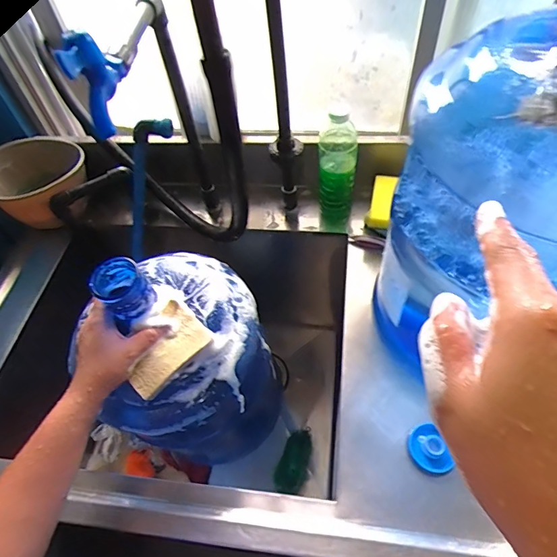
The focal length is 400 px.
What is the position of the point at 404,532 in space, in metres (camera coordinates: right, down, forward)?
(0.140, 0.283, 0.446)

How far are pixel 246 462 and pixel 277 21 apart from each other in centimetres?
70.3

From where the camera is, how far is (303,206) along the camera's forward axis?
740 millimetres

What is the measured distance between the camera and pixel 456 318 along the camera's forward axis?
173 millimetres

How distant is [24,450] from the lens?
390 mm

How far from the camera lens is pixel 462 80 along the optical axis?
0.314m

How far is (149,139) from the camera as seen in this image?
0.681m

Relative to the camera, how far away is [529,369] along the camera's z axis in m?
0.134

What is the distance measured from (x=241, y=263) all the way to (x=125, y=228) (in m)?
0.228

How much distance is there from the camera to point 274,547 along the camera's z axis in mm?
448

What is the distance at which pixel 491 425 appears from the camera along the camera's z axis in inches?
5.41

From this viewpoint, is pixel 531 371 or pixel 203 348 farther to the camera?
pixel 203 348

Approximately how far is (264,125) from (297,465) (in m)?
0.668

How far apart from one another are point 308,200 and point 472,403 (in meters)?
0.629

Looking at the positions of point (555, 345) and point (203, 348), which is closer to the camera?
point (555, 345)

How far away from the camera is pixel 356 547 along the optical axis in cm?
44.2

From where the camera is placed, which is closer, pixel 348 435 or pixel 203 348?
pixel 203 348

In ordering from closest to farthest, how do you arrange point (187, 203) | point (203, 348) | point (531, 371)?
point (531, 371) < point (203, 348) < point (187, 203)

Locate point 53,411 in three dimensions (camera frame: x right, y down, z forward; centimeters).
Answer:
(-22.8, 13.5, 40.6)

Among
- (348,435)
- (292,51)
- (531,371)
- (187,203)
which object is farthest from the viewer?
(187,203)

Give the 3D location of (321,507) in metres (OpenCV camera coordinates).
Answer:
(0.050, 0.268, 0.469)

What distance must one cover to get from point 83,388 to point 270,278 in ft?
1.804
